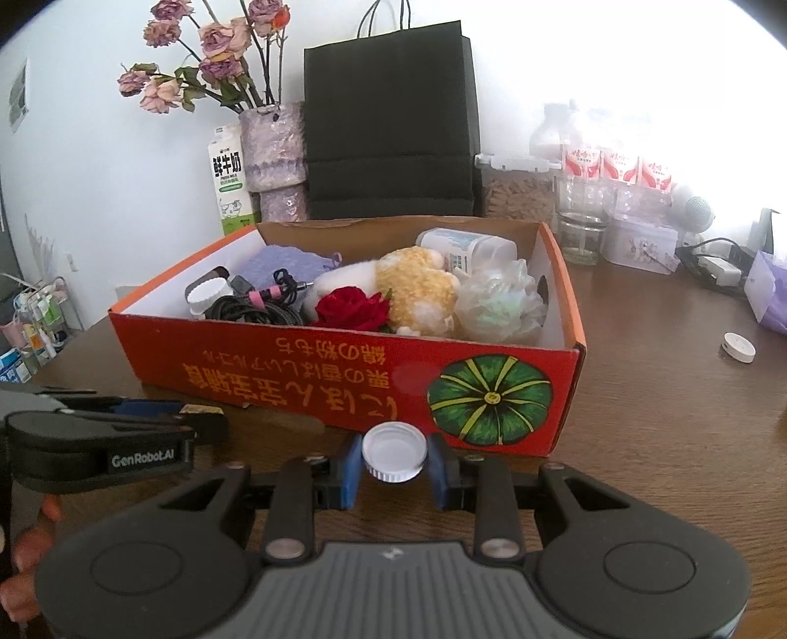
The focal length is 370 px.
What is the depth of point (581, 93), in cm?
39.9
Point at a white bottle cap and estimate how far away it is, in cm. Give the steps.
Location: (394, 447)
Edges: (394, 421), (394, 482)
Size in the image = 482 - 421 = 61 px
Real size ≈ 2.2 cm
Depth = focal length × real size / size in the image = 370 × 2.2 / 61 = 13.3 cm
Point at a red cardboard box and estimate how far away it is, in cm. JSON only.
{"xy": [490, 395], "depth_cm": 16.5}
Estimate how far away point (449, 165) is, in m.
0.440
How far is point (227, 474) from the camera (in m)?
0.081
